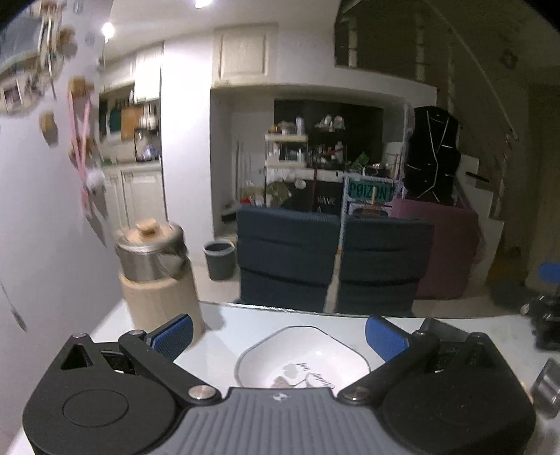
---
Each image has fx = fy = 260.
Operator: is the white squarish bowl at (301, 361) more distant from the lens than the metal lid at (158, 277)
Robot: Yep
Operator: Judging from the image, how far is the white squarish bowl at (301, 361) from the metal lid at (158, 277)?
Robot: 0.9 feet
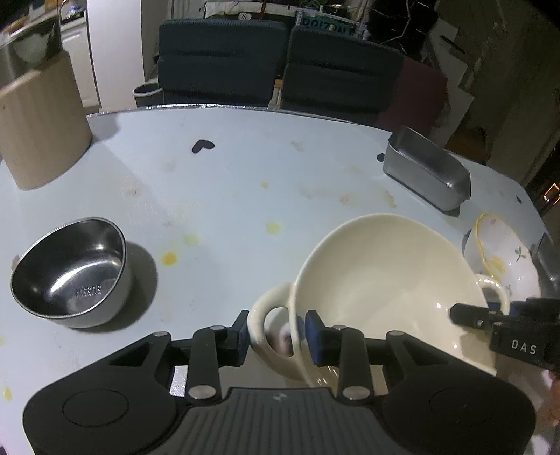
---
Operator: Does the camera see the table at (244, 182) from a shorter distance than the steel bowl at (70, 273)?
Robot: Nope
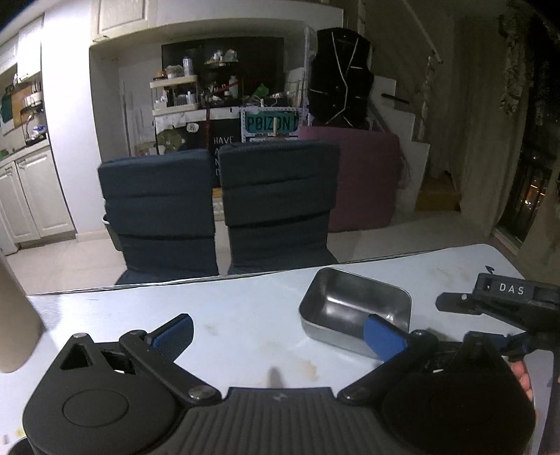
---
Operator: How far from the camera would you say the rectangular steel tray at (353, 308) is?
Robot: 1.1 feet
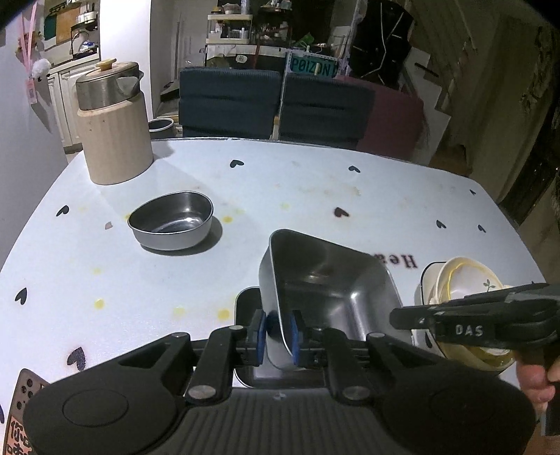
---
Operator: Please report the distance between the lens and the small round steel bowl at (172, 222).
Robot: 1.1 feet
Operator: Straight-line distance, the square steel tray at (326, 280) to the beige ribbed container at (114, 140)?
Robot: 1.3 feet
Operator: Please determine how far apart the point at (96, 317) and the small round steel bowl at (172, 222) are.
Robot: 0.6 feet
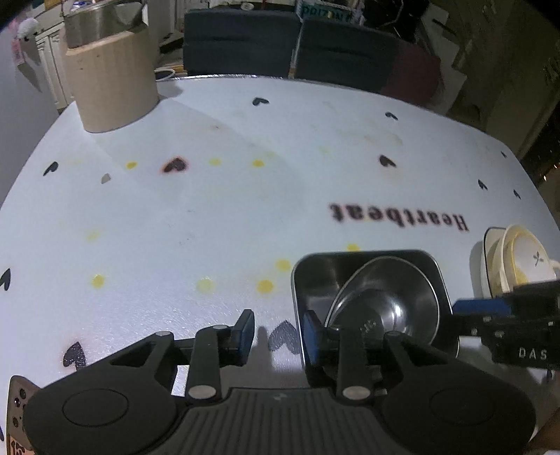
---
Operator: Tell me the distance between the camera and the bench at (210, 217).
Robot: 0.8 feet
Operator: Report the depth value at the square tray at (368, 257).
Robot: 0.6 feet
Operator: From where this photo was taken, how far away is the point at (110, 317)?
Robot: 0.6 feet
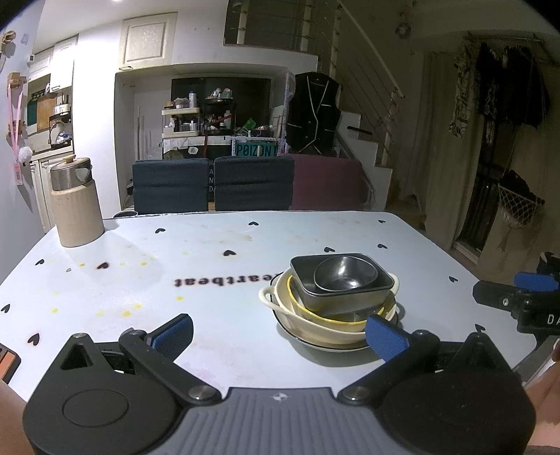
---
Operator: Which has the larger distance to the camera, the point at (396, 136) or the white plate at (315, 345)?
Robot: The point at (396, 136)
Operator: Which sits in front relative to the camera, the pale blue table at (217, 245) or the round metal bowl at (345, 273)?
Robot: The round metal bowl
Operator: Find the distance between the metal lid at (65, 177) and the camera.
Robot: 1.5 feet
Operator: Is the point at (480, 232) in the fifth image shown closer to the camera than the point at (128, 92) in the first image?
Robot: Yep
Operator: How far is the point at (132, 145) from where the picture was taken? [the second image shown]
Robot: 0.9 feet
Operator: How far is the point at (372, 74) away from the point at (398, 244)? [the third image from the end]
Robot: 5.8 feet
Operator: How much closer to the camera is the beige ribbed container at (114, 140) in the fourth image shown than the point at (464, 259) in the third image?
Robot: 0.3 feet
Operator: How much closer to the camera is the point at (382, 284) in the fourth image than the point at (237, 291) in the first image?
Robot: 5.5 feet
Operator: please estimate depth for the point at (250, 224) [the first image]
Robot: 3.1 feet
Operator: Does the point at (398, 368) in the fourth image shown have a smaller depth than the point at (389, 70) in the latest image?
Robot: Yep
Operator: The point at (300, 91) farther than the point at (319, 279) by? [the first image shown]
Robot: 2.6 feet
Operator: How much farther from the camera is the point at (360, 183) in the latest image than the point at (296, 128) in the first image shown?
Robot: 1.4 feet
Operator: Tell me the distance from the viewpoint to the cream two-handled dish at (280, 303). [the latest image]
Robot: 1.1 feet
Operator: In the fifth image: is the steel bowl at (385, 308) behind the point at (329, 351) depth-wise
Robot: Yep
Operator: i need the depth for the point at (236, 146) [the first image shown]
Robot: 7.2 feet
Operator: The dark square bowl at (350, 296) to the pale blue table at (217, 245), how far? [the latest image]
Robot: 1.2 feet
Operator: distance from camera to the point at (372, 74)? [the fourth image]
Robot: 4.9 feet
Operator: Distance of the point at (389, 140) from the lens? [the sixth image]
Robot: 7.2 feet
